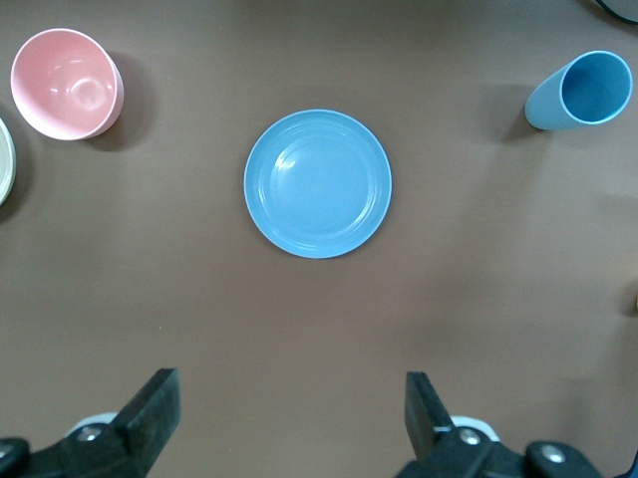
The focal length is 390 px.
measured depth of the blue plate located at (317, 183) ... 54.0 cm
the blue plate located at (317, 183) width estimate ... 20.4 cm
